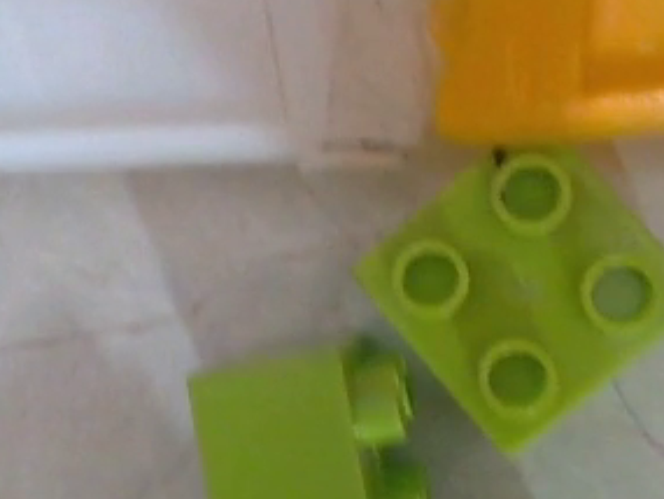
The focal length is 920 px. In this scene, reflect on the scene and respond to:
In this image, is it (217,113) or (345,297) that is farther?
(345,297)

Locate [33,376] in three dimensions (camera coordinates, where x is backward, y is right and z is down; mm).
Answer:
(-146, -49, 21)

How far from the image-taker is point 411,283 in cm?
11.9

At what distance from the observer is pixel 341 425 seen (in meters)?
0.11

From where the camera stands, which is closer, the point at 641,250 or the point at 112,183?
the point at 641,250

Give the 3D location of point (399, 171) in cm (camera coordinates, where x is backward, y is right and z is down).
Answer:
(-13.8, 1.0, -1.2)

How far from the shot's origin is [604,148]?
13.5cm

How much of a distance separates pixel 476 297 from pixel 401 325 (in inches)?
0.40

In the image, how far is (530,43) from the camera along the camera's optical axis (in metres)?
0.09

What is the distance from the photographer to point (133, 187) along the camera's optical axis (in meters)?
0.14

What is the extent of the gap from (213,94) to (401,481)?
0.06 m

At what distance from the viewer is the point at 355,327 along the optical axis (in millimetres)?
139

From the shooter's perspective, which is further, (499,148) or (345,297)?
(345,297)

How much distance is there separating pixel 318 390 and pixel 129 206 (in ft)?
0.17

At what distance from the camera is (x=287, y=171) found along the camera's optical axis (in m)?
0.14

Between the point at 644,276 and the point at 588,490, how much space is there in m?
0.04

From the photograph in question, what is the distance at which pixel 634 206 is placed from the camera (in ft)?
0.44

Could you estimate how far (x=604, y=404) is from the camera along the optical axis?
0.441 feet

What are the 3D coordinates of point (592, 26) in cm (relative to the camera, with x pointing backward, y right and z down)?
(-9.3, 2.6, -2.2)
